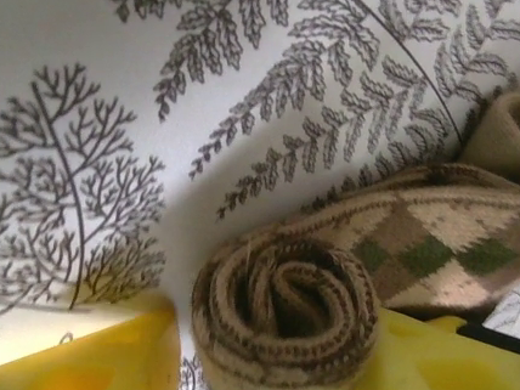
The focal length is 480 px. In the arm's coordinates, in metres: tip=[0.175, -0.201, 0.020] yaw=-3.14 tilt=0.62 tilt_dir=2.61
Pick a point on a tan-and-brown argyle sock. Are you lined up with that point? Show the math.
Tan-and-brown argyle sock: pixel (281, 293)
Where the gripper would land if lowered vertically: (264, 331)
Offset right in the picture ≈ 0.002 m
Offset up in the picture ≈ 0.016 m
Picture right, in the arm's axes = (cos(yaw), sin(yaw)) = (cos(-3.14), sin(-3.14)) = (-1.000, -0.002)
Picture up, in the arm's axes = (-sin(yaw), cos(yaw)) = (0.002, -1.000)
Move = offset right * picture right + offset up * picture up = 0.002 * (-1.000, -0.002) + 0.016 * (0.002, -1.000) = (-0.002, -0.016) m
Target = tip + move = (0.175, -0.201) + (-0.002, -0.016) = (0.173, -0.217) m
Distance to move = sqrt((-0.002)^2 + (-0.016)^2) = 0.016 m
Lined up (within 0.02 m)? 0.016 < 0.02, so yes
